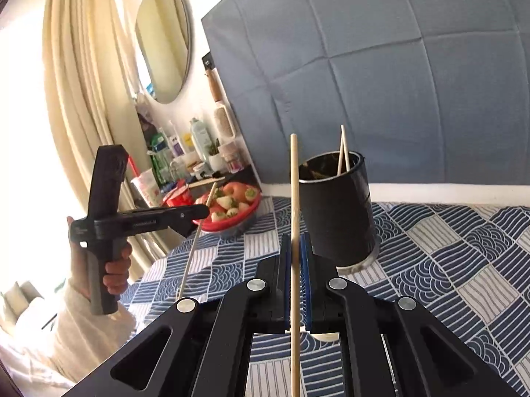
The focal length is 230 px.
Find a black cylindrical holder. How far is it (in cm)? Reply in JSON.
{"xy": [337, 211], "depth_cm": 27.9}
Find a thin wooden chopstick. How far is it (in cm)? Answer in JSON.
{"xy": [184, 279], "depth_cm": 39.0}
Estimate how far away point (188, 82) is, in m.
0.743
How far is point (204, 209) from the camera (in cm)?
27.6
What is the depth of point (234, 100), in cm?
65.2
